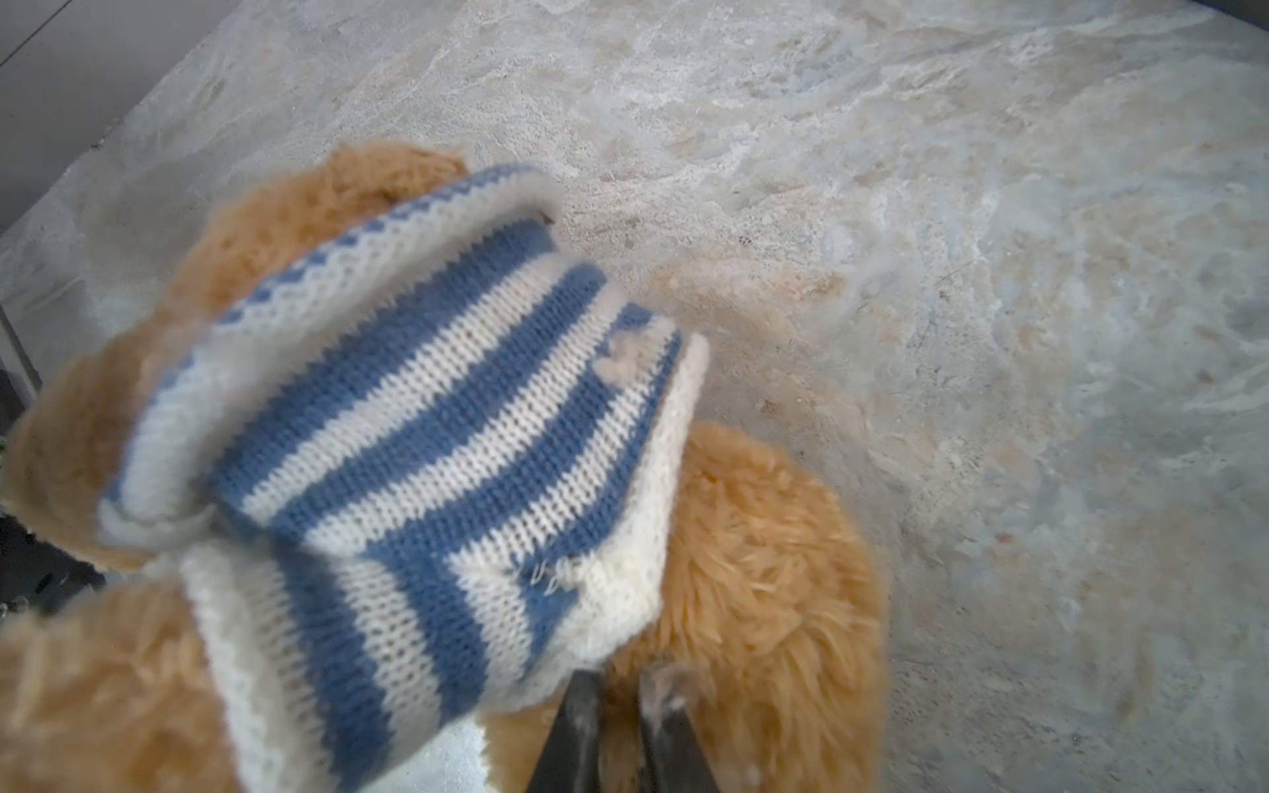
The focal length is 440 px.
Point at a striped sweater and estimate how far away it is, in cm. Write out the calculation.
Position in the image: (398, 469)
Edge pixels: (304, 258), (547, 696)
Apparent span = √((547 − 304)² + (696 − 258)²) = 501 px
Actual span ≈ 8.1 cm
Distance = focal length × actual span / apparent span = 440 × 8.1 / 501 = 7.1 cm
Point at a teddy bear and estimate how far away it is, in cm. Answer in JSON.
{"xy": [747, 596], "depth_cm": 9.1}
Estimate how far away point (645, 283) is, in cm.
22.8
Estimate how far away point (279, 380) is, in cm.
6.6
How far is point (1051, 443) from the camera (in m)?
0.170
